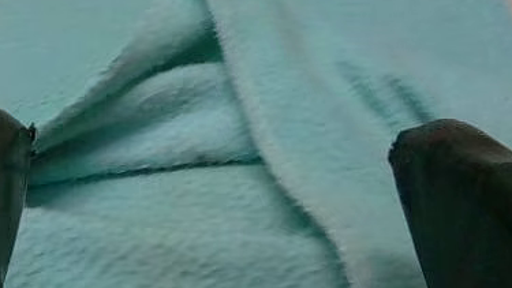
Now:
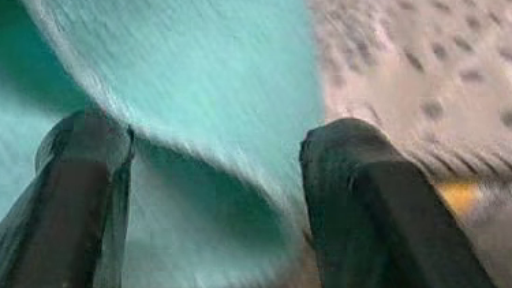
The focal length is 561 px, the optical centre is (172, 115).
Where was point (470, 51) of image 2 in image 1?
out of view
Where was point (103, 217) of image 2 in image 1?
on the gripper
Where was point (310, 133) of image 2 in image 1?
on the gripper
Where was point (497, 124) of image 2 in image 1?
out of view
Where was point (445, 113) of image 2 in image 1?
out of view
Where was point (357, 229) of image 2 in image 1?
on the gripper
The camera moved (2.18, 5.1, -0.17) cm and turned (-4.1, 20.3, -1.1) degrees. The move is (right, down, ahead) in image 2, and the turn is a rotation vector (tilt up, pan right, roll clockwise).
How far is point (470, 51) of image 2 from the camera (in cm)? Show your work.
In image 1: out of view, so can't triangulate
Depth ≈ 18.8 cm
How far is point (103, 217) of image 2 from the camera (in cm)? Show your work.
In image 1: it moves with the camera, so can't triangulate
Depth ≈ 6.8 cm
